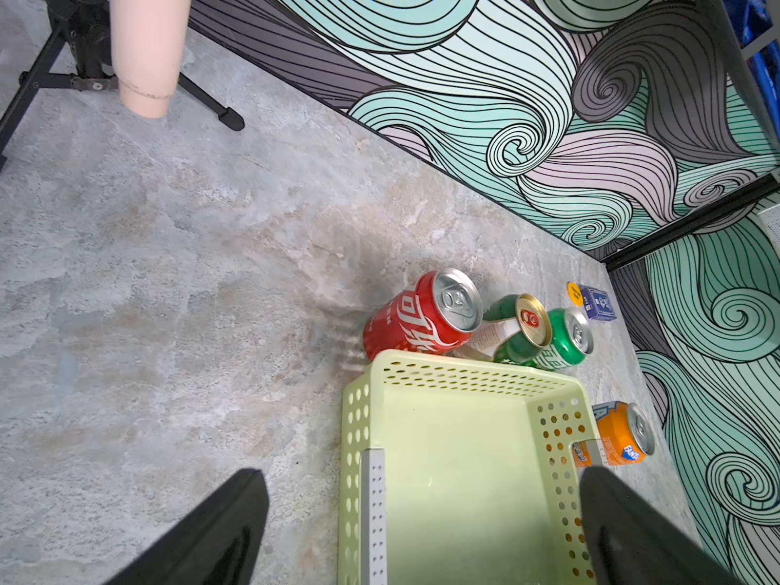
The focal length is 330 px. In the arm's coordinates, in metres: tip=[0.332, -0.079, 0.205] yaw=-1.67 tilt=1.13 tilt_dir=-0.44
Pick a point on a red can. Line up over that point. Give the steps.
Red can: pixel (429, 320)
Where the gripper would land: (261, 503)
Gap right in the image: about 0.074 m
Gap up in the image: about 0.115 m
Image right, in the arm's axes = (cos(yaw), sin(yaw)) = (cos(-1.67), sin(-1.67)) = (-0.099, -0.995)
Image up, in the arm's axes = (-sin(yaw), cos(yaw)) = (0.995, -0.099)
Move = gap right * image right + gap up * image up = 0.074 * (-0.099, -0.995) + 0.115 * (0.995, -0.099) = (0.107, -0.085) m
Goal = tip + move = (0.332, -0.079) + (0.107, -0.085) = (0.439, -0.164) m
Length of the move = sqrt(0.107^2 + (-0.085)^2) = 0.137 m
Lined up before moving (within 0.02 m)? 0.137 >= 0.02, so no
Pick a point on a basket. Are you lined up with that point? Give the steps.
Basket: pixel (458, 478)
Where the gripper would land: (261, 503)
Gap right in the image: about 0.187 m
Gap up in the image: about 0.023 m
Image right, in the arm's axes = (cos(yaw), sin(yaw)) = (cos(-1.67), sin(-1.67)) = (-0.099, -0.995)
Image up, in the arm's axes = (-sin(yaw), cos(yaw)) = (0.995, -0.099)
Move = gap right * image right + gap up * image up = 0.187 * (-0.099, -0.995) + 0.023 * (0.995, -0.099) = (0.004, -0.188) m
Goal = tip + move = (0.332, -0.079) + (0.004, -0.188) = (0.336, -0.267) m
Length of the move = sqrt(0.004^2 + (-0.188)^2) = 0.188 m
Lined up (within 0.02 m)? 0.188 >= 0.02, so no
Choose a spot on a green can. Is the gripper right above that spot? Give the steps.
Green can: pixel (572, 340)
Where the gripper would land: (261, 503)
Gap right in the image: about 0.264 m
Gap up in the image: about 0.146 m
Image right, in the arm's axes = (cos(yaw), sin(yaw)) = (cos(-1.67), sin(-1.67)) = (-0.099, -0.995)
Image up, in the arm's axes = (-sin(yaw), cos(yaw)) = (0.995, -0.099)
Move = gap right * image right + gap up * image up = 0.264 * (-0.099, -0.995) + 0.146 * (0.995, -0.099) = (0.119, -0.277) m
Goal = tip + move = (0.332, -0.079) + (0.119, -0.277) = (0.451, -0.356) m
Length of the move = sqrt(0.119^2 + (-0.277)^2) = 0.301 m
Lined up (within 0.02 m)? 0.301 >= 0.02, so no
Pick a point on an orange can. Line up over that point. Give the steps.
Orange can: pixel (628, 437)
Where the gripper would land: (261, 503)
Gap right in the image: about 0.342 m
Gap up in the image: about 0.059 m
Image right, in the arm's axes = (cos(yaw), sin(yaw)) = (cos(-1.67), sin(-1.67)) = (-0.099, -0.995)
Image up, in the arm's axes = (-sin(yaw), cos(yaw)) = (0.995, -0.099)
Move = gap right * image right + gap up * image up = 0.342 * (-0.099, -0.995) + 0.059 * (0.995, -0.099) = (0.025, -0.346) m
Goal = tip + move = (0.332, -0.079) + (0.025, -0.346) = (0.357, -0.425) m
Length of the move = sqrt(0.025^2 + (-0.346)^2) = 0.347 m
Lined up before moving (within 0.02 m)? 0.347 >= 0.02, so no
